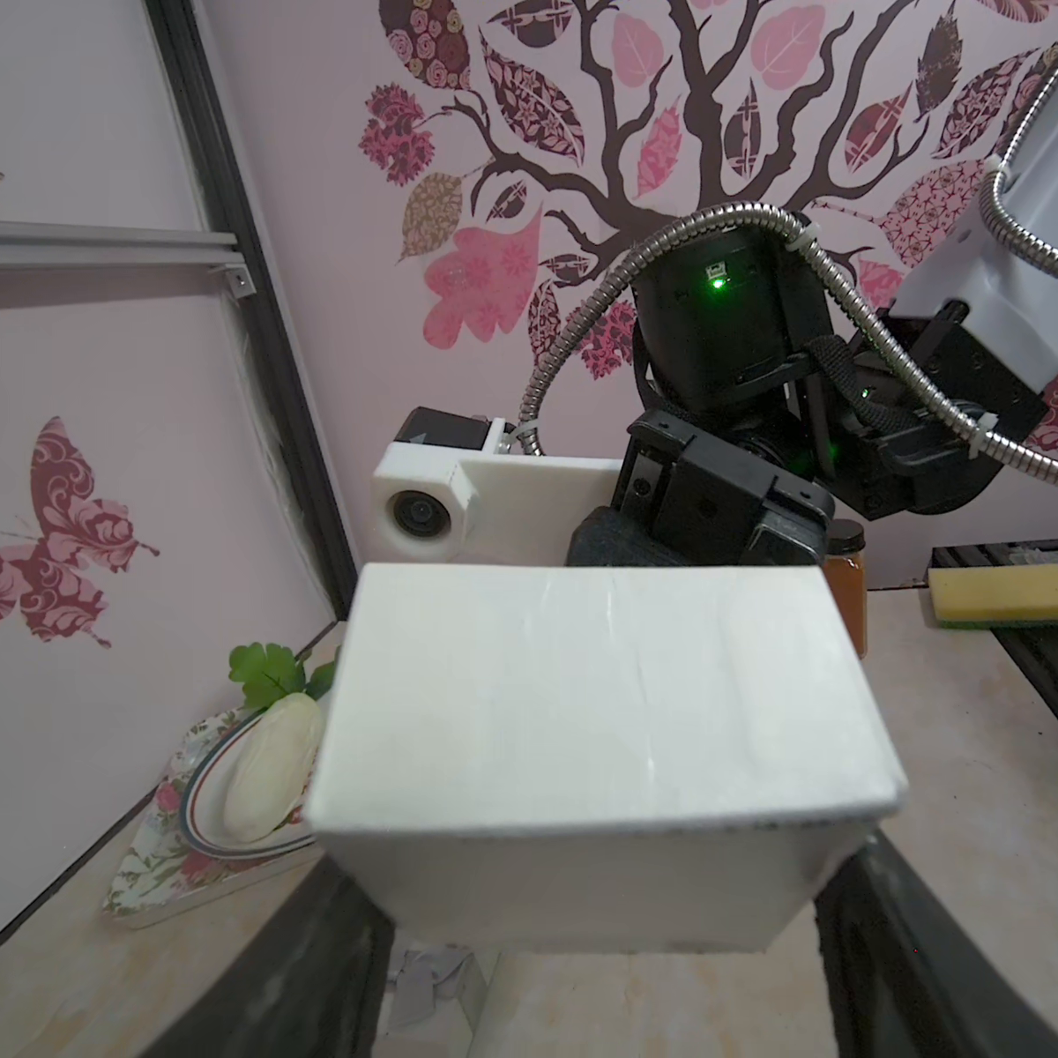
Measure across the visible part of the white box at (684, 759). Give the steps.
True size ≈ 6.4 cm
Opposite edges: (319, 756), (897, 761)
Size in pixels = √((897 - 319)² + (761 - 756)²) = 578 px
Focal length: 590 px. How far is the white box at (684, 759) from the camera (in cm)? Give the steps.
Depth = focal length × true size / size in pixels = 590 × 6.4 / 578 = 6.5 cm
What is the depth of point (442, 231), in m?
0.646
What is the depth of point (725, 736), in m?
0.068
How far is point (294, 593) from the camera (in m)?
0.694
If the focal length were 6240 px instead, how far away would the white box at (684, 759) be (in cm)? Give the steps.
Depth = focal length × true size / size in pixels = 6240 × 6.4 / 578 = 69.1 cm
